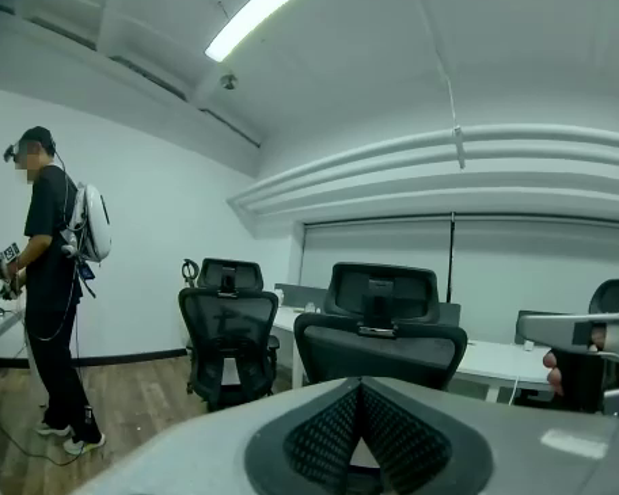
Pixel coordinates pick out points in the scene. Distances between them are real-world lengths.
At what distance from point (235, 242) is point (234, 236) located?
0.07 m

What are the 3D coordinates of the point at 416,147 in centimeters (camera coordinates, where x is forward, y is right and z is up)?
(115.3, 64.4, 66.6)

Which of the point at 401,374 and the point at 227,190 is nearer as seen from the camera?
the point at 401,374

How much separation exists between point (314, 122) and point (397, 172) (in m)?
1.46

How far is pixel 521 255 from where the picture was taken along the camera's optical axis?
1.07 meters

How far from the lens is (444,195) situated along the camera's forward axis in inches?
56.25

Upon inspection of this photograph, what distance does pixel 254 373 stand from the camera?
1074 mm

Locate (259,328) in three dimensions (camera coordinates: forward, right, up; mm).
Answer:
(1087, -287, -442)

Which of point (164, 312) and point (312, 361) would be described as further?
point (164, 312)

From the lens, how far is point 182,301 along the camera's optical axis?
3.090ft

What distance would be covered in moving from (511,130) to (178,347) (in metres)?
3.39

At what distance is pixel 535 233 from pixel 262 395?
2285mm

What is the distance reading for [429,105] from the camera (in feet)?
5.10

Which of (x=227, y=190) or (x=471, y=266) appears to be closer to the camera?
(x=471, y=266)

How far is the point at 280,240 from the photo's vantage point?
2.53 meters

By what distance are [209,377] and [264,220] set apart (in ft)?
6.96

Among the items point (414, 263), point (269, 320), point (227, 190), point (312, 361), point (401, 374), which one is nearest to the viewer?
point (401, 374)

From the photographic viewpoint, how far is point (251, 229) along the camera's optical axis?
2.92 m

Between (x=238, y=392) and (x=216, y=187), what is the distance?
2.35 m

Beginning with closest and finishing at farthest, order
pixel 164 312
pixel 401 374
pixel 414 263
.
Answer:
pixel 401 374
pixel 414 263
pixel 164 312

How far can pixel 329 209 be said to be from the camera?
2163 millimetres

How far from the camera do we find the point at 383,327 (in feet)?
1.45

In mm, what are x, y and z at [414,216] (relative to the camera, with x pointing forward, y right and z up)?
(1717, 942, 311)
